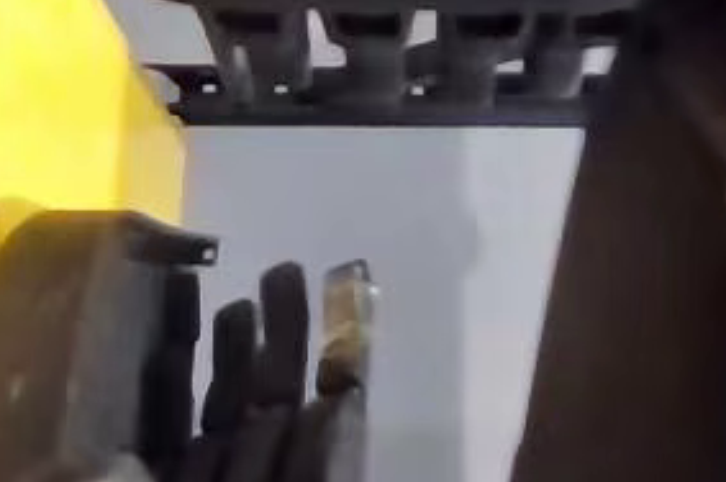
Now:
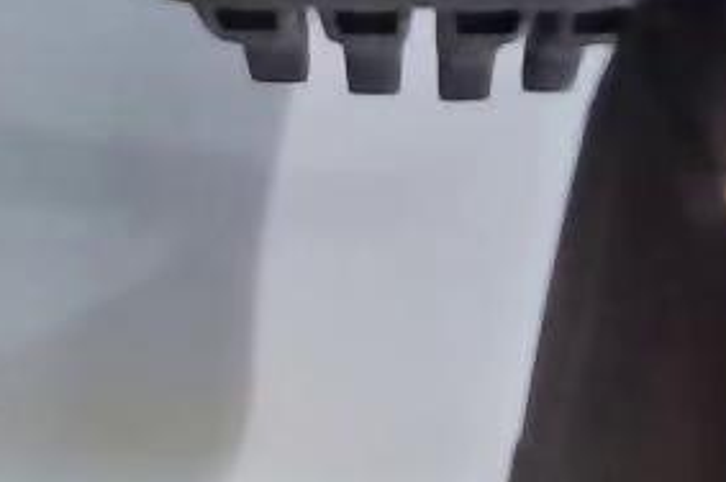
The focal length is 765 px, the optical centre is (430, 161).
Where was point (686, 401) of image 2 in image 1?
on the gripper
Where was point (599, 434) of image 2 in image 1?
on the gripper
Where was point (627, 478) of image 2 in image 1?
on the gripper
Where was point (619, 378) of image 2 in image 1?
on the gripper
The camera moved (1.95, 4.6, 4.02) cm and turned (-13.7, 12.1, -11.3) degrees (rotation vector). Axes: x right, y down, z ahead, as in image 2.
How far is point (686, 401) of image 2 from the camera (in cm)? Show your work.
Same point in image 1: it moves with the camera, so can't triangulate
Estimated depth: about 5.5 cm
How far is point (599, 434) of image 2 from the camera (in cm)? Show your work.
Same point in image 1: it moves with the camera, so can't triangulate
Estimated depth: about 6.3 cm
